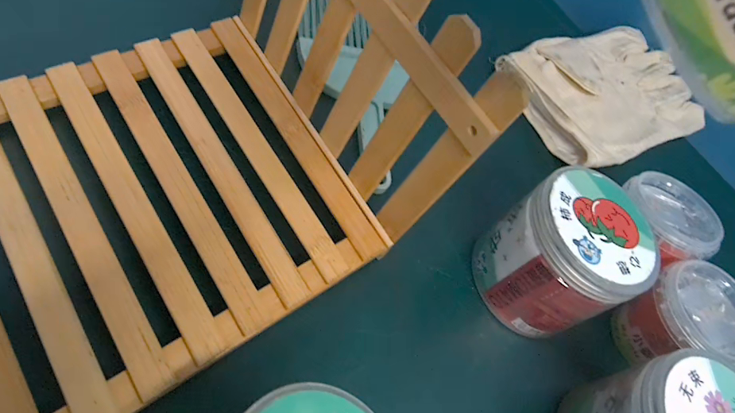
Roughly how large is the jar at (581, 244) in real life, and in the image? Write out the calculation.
True size ≈ 11.2 cm
Edges: (490, 310), (635, 206)
Size in pixels = sqrt((635 - 490)^2 + (310 - 206)^2) = 178 px
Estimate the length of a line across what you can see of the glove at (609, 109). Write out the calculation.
True size ≈ 12.8 cm
Edges: (579, 38), (630, 158)
Size in pixels = sqrt((630 - 579)^2 + (158 - 38)^2) = 130 px
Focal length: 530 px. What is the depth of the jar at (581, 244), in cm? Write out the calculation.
Distance = focal length * true size / size in pixels = 530 * 11.2 / 178 = 33.3 cm
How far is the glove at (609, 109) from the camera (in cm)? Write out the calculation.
Distance = focal length * true size / size in pixels = 530 * 12.8 / 130 = 52.2 cm
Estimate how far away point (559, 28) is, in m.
0.579
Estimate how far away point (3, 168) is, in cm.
30.6
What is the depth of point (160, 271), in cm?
30.0
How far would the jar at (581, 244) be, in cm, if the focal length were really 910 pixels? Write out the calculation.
Distance = focal length * true size / size in pixels = 910 * 11.2 / 178 = 57.3 cm
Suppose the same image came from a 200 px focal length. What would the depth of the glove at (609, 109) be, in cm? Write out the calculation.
Distance = focal length * true size / size in pixels = 200 * 12.8 / 130 = 19.7 cm
